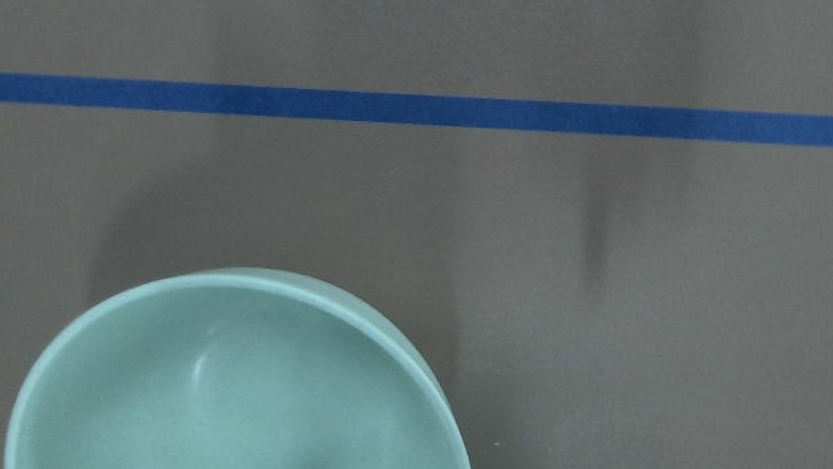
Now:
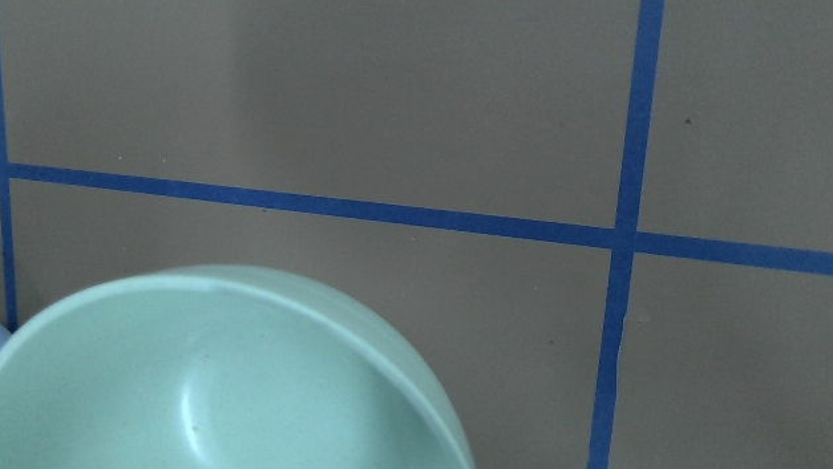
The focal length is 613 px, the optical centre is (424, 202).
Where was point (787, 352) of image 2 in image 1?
[121, 214]
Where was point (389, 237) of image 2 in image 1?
out of view
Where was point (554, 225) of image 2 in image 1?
out of view
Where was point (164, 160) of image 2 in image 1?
out of view
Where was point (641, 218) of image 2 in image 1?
out of view
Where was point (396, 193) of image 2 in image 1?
out of view
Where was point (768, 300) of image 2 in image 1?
[89, 148]
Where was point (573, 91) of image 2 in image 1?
out of view
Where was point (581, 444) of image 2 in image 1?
out of view
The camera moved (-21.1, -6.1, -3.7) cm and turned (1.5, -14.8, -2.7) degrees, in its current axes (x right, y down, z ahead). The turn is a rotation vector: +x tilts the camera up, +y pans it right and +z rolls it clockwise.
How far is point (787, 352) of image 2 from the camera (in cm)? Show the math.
In image 1: (121, 214)
Lens distortion: small
Without the rotation = (121, 214) rotated by (-1.5, 14.8, 2.7) degrees = (299, 219)
Disparity in x = 299 - 787 = -488 px
Pixels from centre = 299 - 424 = -125 px
Depth = (focal length * move right - pixels from centre * move ahead) / disparity = (613 * (-21.1) - (-125) * (-3.7)) / (-488) = (-12934.3 - 462.5) / (-488) = -13396.8 / (-488) = 27.5 cm
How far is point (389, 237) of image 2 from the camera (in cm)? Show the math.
In image 1: out of view, so can't triangulate
Depth by eye ~ 32.6 cm
